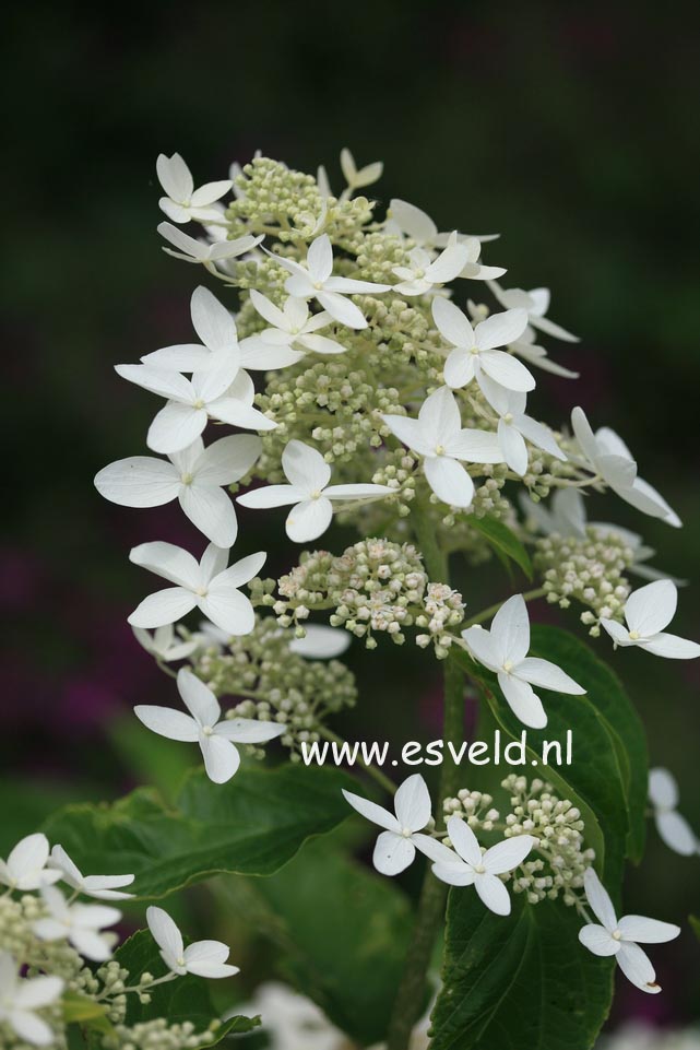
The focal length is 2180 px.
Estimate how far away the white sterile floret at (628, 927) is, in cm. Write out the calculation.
Opposite edges: (584, 874), (676, 938)
Real size ~ 2.4 cm
Apparent size = sqrt((676 - 584)**2 + (938 - 874)**2) = 112 px
Distance = focal length * real size / apparent size = 2180 * 2.4 / 112 = 46.7 cm
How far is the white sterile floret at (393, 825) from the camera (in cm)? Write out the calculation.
Opposite edges: (348, 790), (384, 875)
Real size ~ 1.9 cm
Apparent size = sqrt((384 - 348)**2 + (875 - 790)**2) = 92 px
Distance = focal length * real size / apparent size = 2180 * 1.9 / 92 = 45.0 cm
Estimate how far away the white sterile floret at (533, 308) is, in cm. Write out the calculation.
Opposite edges: (490, 281), (579, 342)
Real size ~ 2.6 cm
Apparent size = sqrt((579 - 490)**2 + (342 - 281)**2) = 108 px
Distance = focal length * real size / apparent size = 2180 * 2.6 / 108 = 52.5 cm
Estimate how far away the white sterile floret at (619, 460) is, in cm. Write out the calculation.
Opposite edges: (578, 407), (664, 522)
Real size ~ 3.3 cm
Apparent size = sqrt((664 - 578)**2 + (522 - 407)**2) = 144 px
Distance = focal length * real size / apparent size = 2180 * 3.3 / 144 = 50.0 cm
